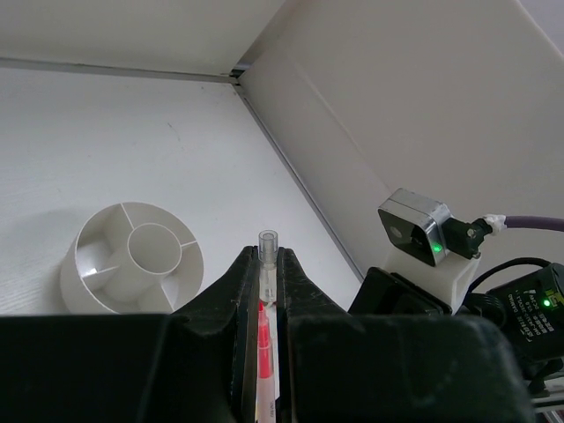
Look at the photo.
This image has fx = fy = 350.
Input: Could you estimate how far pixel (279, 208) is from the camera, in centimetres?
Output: 75.7 cm
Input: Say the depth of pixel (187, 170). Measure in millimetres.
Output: 631 mm
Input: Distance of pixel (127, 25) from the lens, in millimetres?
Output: 578 mm
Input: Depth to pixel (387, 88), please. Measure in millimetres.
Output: 756 mm
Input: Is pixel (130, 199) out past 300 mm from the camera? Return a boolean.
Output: true
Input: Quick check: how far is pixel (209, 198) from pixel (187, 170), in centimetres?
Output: 6.5 cm
